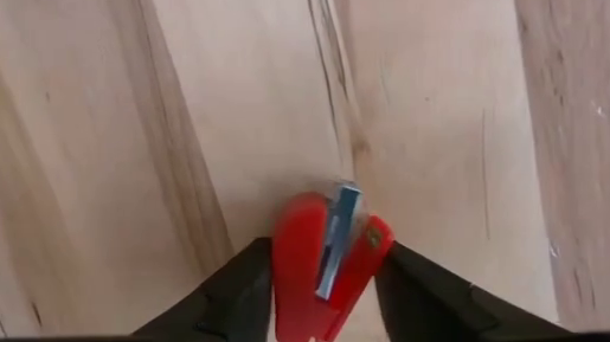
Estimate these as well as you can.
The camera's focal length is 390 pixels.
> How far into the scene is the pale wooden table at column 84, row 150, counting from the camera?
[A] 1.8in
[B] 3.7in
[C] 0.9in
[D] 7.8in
[B]
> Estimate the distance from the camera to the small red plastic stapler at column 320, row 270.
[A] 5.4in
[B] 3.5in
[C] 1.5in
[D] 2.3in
[B]
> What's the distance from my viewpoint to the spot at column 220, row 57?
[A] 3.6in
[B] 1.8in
[A]
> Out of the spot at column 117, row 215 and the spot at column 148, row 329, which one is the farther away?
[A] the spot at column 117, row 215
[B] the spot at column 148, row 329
[A]
